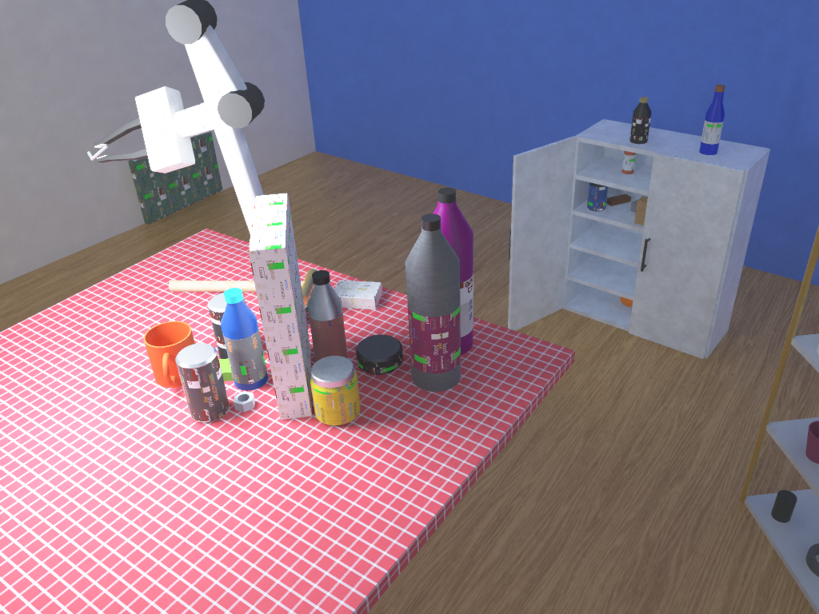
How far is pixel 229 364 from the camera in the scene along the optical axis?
1306 millimetres

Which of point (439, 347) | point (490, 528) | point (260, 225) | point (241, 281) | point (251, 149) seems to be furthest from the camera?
point (251, 149)

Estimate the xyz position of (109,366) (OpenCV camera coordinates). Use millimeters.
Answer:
(-566, 112, 1349)

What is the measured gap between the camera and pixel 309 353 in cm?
130.6

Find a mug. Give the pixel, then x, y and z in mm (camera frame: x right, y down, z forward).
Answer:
[168,353], at (-419, 81, 1244)

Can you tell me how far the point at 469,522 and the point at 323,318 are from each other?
1155 millimetres

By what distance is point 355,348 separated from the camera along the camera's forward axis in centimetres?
136.1

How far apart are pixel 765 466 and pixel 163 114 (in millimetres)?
2064

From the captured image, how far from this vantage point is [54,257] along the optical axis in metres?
3.707

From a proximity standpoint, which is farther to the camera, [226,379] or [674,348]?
[674,348]

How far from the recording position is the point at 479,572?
78.80 inches

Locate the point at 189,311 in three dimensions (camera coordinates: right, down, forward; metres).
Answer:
(-0.460, 0.009, 1.502)

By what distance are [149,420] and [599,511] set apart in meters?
1.455

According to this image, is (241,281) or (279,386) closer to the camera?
(279,386)

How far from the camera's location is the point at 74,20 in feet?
11.216

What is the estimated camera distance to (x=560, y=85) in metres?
3.541

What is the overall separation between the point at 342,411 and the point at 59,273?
2.971 metres

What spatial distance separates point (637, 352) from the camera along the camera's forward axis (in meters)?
2.824
